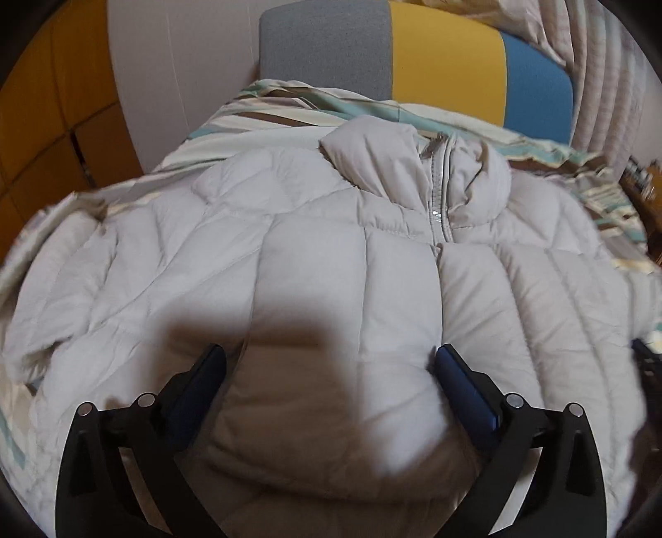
### The pale beige quilted puffer jacket @ (331, 265): more than 26 cm from the lens or not? Yes or no?
No

### Say which is more distant from the camera: the surface at (422, 268) or the surface at (467, 169).
surface at (467, 169)

### How far off is the surface at (315, 315) from whoever took this picture in cm? Just the number.
9.7

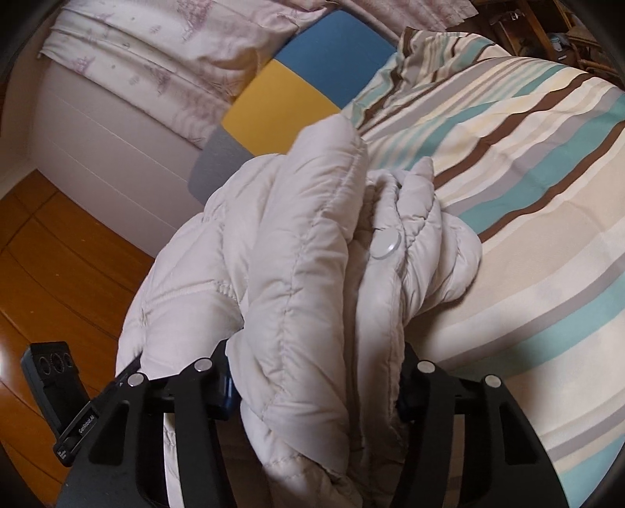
### The jacket @ (305, 250): more than 17 cm from the lens or not? Yes or no?
No

### Say which is more distant from the camera: the surface at (361, 380) or the round snap button @ (385, 242).
round snap button @ (385, 242)

### How far off is the surface at (339, 61) from whoever took this picture in cm? Just the number.
70.8

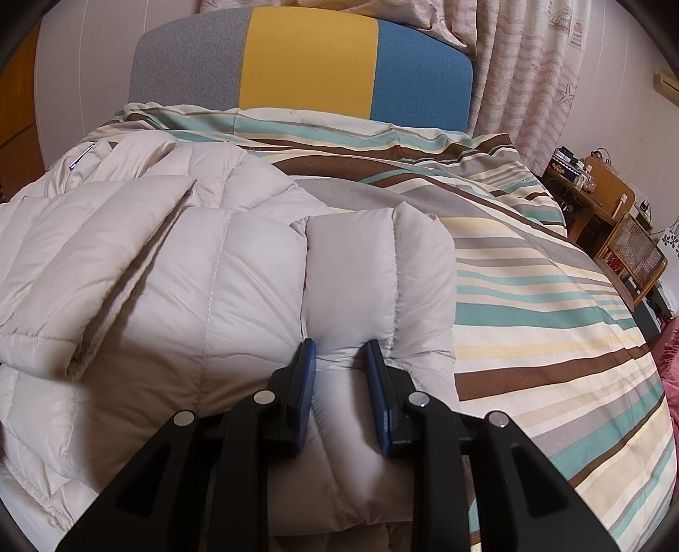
### The bed @ (533, 307): more than 10 cm from the lens or not? Yes or no?
Yes

### Say which is more distant from the camera: the headboard @ (308, 65) or the surface at (150, 340).
headboard @ (308, 65)

### How far off is the surface at (245, 422) from whoever took this picture in cm? Just the number.
6.4

